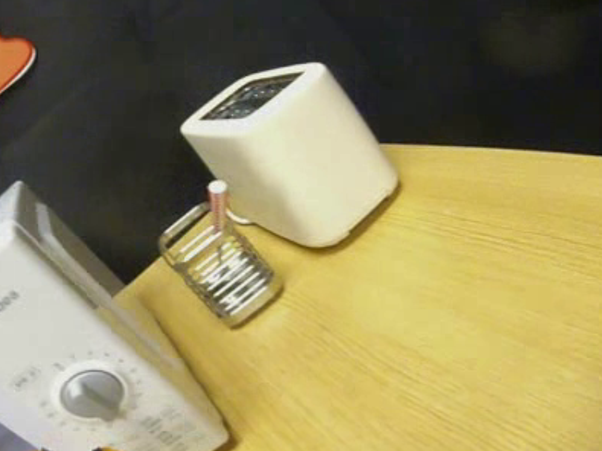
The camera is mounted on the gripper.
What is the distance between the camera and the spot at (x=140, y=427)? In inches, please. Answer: Its depth is about 10.4 inches.
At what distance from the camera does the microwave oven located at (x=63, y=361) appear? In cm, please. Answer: That's 22.9 centimetres.
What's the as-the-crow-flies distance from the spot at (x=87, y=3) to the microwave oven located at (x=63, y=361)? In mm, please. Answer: About 594 millimetres, straight-line.
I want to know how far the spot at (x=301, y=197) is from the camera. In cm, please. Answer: 42.1 centimetres or so.
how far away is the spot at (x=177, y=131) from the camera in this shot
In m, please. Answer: 0.678 metres.
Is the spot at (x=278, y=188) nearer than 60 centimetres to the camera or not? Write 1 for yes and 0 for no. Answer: 1
